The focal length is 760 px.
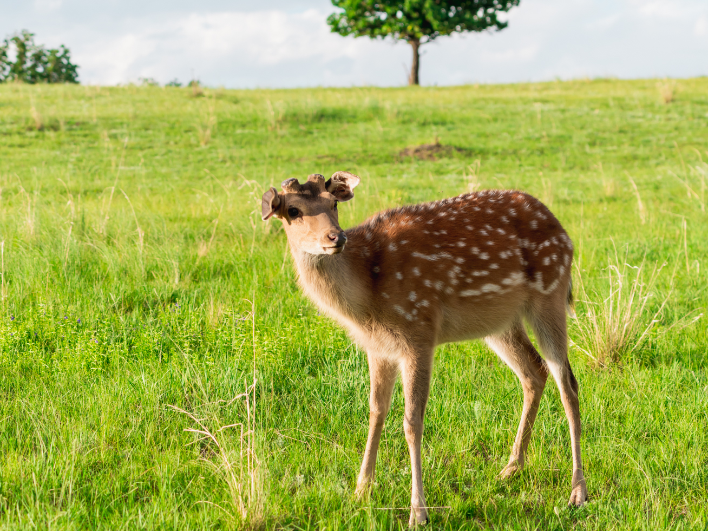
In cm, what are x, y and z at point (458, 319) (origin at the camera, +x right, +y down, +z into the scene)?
(62, 32, 452)

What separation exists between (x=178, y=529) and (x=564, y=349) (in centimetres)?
246

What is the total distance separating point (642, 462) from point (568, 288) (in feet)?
3.99

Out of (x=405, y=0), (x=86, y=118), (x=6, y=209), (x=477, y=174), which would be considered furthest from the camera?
(x=405, y=0)

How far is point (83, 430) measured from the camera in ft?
14.5

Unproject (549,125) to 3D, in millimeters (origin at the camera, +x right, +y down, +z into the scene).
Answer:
(5553, -3978, 21683)

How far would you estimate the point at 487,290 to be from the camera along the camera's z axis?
14.9 ft

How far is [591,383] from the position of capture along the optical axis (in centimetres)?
549

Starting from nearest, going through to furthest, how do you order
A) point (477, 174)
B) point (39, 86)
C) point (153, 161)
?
point (477, 174) < point (153, 161) < point (39, 86)

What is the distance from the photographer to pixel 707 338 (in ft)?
21.0

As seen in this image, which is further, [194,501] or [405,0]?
[405,0]

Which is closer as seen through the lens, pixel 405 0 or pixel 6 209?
pixel 6 209

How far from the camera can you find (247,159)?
17.3 metres

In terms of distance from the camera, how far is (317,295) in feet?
14.2

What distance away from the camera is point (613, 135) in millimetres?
20760

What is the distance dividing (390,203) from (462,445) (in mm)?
7381

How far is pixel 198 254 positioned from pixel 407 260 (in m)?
4.24

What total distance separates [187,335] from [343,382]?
1.40 metres

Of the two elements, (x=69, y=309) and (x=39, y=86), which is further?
(x=39, y=86)

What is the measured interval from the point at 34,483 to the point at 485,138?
17.5m

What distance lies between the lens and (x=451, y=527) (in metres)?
3.82

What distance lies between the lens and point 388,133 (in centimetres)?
2031

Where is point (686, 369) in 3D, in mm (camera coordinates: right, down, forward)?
(2450, 764, 5647)
